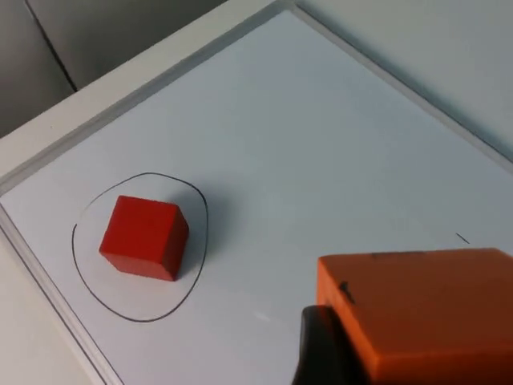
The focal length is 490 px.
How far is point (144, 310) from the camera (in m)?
0.400
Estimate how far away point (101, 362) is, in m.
0.383
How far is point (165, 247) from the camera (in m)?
0.369
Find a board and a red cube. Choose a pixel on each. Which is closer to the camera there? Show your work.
Board: at (313, 160), depth ≈ 45.8 cm
Red cube: at (145, 238), depth ≈ 37.0 cm
Depths: 37.0 < 45.8
Answer: red cube
